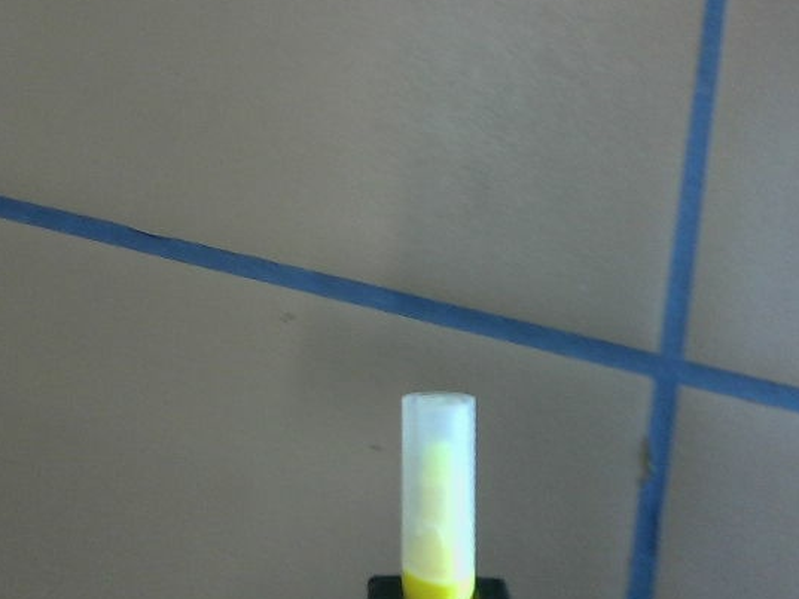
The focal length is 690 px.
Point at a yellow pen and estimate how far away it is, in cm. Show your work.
Pixel: (436, 418)
Edge pixels: (402, 500), (473, 500)
Span in the image = 473 - 402 = 71 px
Physical span: about 1.5 cm
Distance from the camera = focal length * physical span / span in the image = 690 * 1.5 / 71 = 14.6 cm
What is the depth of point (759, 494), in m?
0.281
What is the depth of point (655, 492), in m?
0.284
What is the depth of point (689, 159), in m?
0.324
